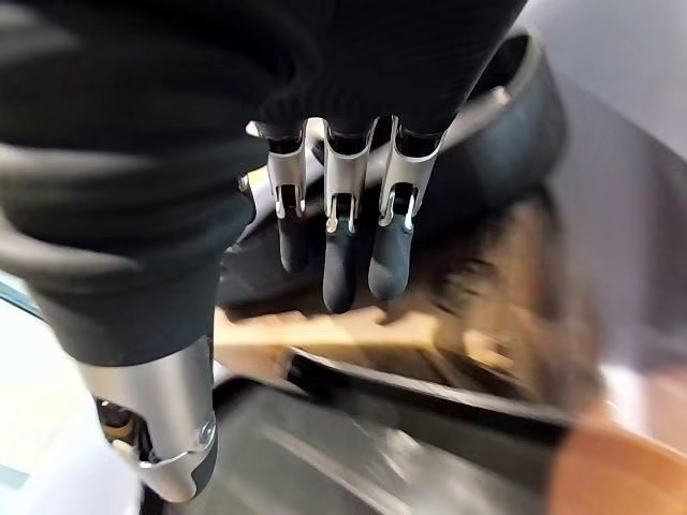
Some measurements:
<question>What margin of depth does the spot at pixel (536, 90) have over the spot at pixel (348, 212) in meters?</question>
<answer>0.032 m</answer>
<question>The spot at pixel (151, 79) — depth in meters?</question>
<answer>0.046 m</answer>
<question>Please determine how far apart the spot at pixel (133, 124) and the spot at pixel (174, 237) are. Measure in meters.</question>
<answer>0.020 m</answer>
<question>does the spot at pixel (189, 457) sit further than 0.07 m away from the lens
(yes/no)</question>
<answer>Yes</answer>
